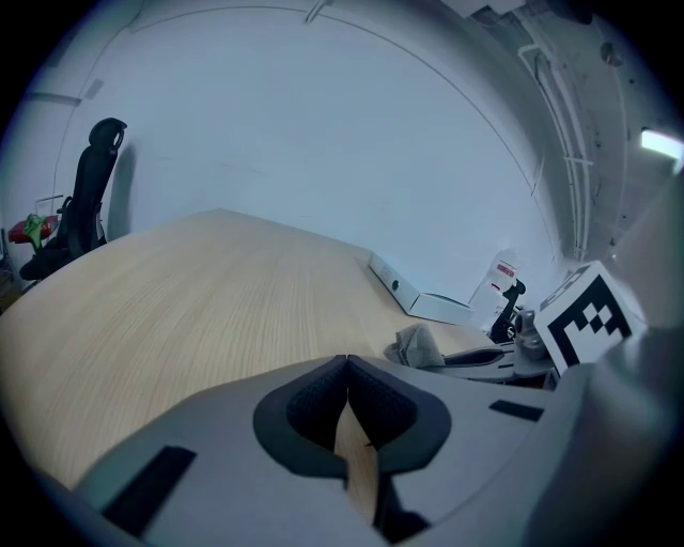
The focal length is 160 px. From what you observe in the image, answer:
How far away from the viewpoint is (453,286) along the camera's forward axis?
51.40 inches

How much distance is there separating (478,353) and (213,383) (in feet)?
0.859

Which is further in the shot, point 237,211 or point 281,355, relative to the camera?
point 237,211

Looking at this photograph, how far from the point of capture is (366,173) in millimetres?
791

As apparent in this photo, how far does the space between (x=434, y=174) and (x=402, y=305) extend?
37.91 inches

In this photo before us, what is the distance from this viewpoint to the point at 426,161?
81.6 centimetres

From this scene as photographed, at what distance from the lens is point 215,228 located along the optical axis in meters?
0.420

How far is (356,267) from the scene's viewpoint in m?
0.542

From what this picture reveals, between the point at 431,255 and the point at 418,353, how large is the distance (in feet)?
3.707

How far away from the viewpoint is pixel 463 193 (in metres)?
0.949

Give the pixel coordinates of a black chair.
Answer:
(92, 181)

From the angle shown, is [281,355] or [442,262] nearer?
[281,355]

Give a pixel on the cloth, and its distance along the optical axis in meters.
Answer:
(416, 344), 0.151 meters

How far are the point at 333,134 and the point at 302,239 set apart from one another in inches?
23.29

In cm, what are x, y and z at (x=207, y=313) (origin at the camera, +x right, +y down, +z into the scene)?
(-17.2, 5.0, 16.6)

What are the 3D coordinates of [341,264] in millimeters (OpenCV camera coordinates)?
(-9, -32, 520)

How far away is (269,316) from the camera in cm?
20.9

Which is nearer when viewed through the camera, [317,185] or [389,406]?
[389,406]

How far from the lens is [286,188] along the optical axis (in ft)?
2.446
